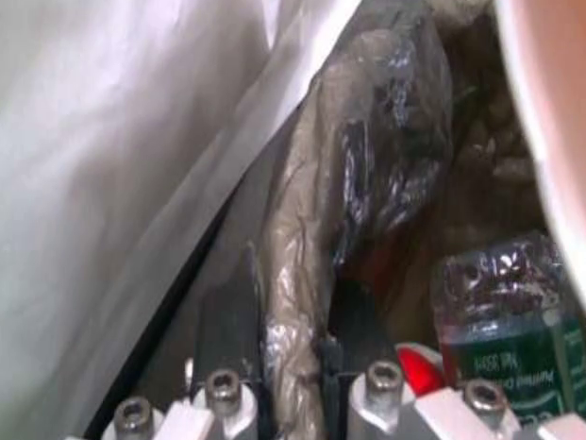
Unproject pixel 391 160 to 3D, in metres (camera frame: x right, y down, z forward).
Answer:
(0.028, -0.013, 0.141)

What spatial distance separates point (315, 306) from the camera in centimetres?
11.0

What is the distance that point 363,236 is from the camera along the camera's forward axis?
0.137 metres

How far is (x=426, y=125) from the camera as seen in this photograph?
5.88 inches

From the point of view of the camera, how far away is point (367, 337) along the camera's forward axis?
0.114 meters

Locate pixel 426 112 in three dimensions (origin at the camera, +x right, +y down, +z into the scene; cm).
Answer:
(4.0, -2.4, 14.7)

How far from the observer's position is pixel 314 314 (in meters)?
0.109

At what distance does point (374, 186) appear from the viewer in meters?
0.136

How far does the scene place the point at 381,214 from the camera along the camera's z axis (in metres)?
0.144

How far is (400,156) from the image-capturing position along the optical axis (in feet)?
0.473

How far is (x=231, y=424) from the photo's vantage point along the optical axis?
0.090m
